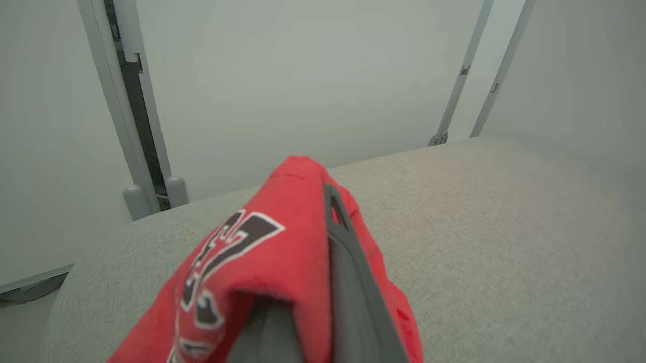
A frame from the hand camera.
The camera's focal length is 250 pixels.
<question>Is the spot at pixel (x=438, y=216) or the spot at pixel (x=545, y=139) the nearer one?</question>
<answer>the spot at pixel (x=438, y=216)</answer>
<question>Camera-to-spot at pixel (x=560, y=291) range in metres?</question>
<answer>0.227 metres</answer>
<question>How far is the spot at pixel (x=139, y=225) from me, looking through this camera in metres?</question>
<answer>0.300 metres</answer>
<question>Between the spot at pixel (x=426, y=339) and the spot at pixel (x=324, y=55), how much farther out is the latter in metres?</question>
<answer>0.419 metres</answer>
<question>distance from the spot at pixel (x=426, y=339) to the spot at pixel (x=438, y=216) in metres?</question>
<answer>0.165 metres</answer>
<question>Estimate the distance from the camera to the spot at pixel (x=555, y=14). Give it in metres.</question>
<answer>0.703 metres</answer>
